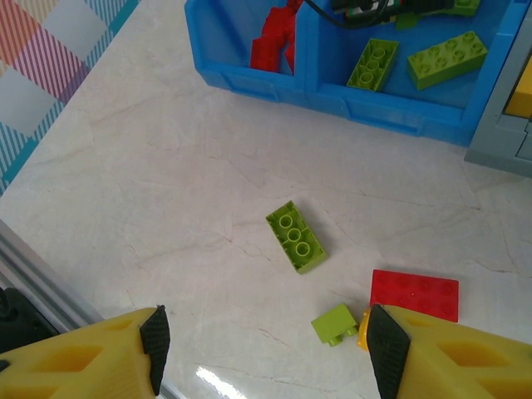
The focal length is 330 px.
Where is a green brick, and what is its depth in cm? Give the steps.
Position in the image: (300, 244)
Edges: (277, 209), (313, 266)
Size in the image = √((313 − 277)² + (266 − 209)²) = 67 px
Actual size ≈ 6.5 cm
Depth = focal length × actual size ÷ size in the image = 330 × 6.5 ÷ 67 = 32.0 cm
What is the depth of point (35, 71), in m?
0.563
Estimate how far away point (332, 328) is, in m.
0.259
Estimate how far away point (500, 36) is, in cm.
21.2
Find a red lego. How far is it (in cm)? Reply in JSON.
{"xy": [429, 295], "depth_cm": 25.4}
